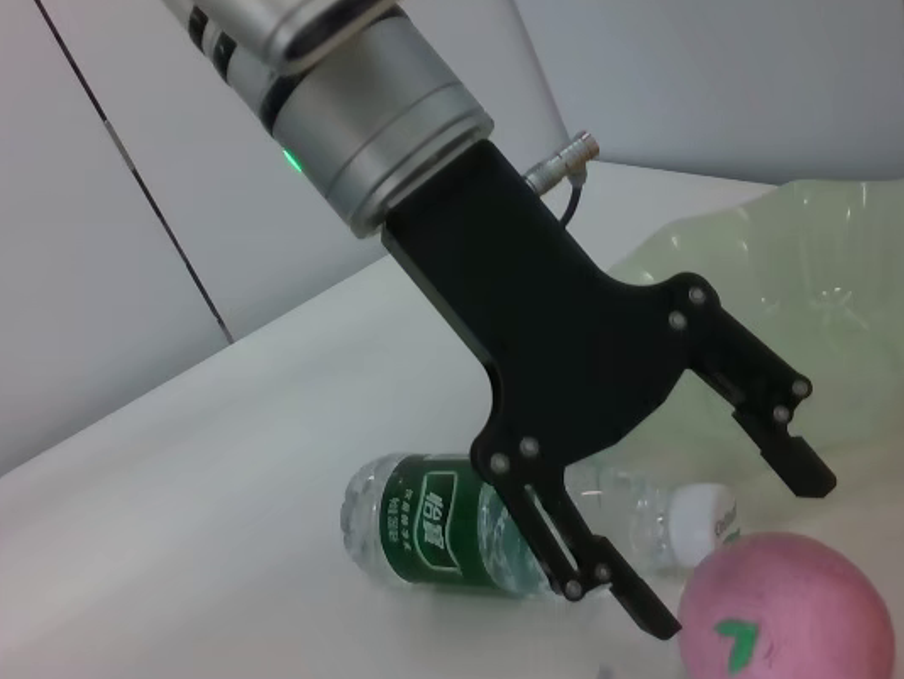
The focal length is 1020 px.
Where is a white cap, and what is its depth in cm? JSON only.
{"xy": [701, 517], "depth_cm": 39.0}
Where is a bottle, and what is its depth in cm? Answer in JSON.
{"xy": [422, 520], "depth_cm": 44.6}
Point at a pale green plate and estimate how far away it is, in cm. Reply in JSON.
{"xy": [833, 270], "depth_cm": 55.2}
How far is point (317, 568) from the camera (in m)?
0.541
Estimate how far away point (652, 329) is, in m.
0.300
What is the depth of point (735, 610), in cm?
33.3
